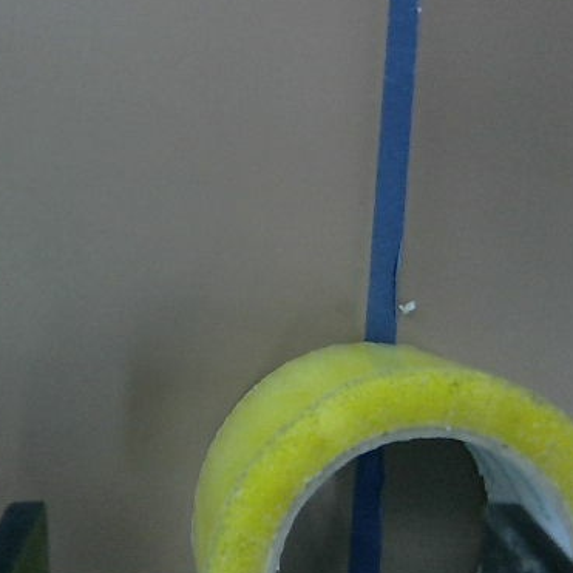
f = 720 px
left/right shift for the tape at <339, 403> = right: 2 centimetres
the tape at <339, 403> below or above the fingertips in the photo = above
